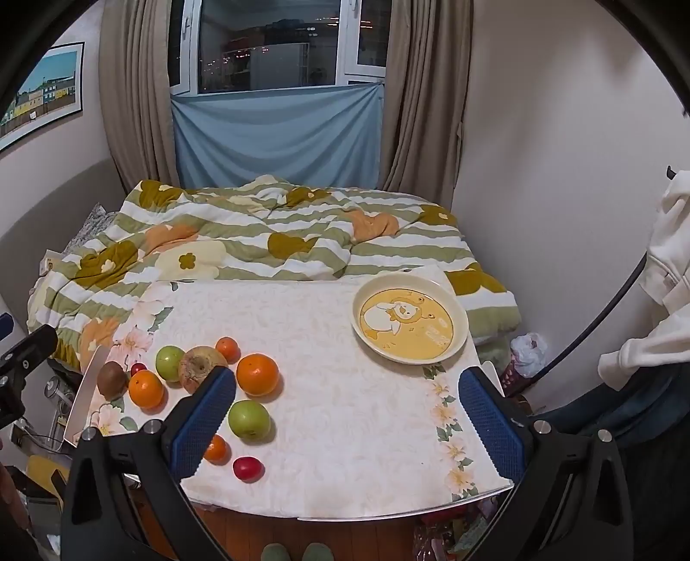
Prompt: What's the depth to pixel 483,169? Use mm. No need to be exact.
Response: 1034 mm

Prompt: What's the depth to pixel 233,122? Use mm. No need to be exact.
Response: 1236 mm

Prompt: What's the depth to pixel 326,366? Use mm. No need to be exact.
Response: 376 mm

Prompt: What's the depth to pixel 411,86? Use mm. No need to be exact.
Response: 1012 mm

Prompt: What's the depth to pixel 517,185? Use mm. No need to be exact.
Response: 814 mm

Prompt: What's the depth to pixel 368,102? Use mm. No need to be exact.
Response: 1238 mm

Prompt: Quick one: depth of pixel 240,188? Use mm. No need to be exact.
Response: 1256 mm

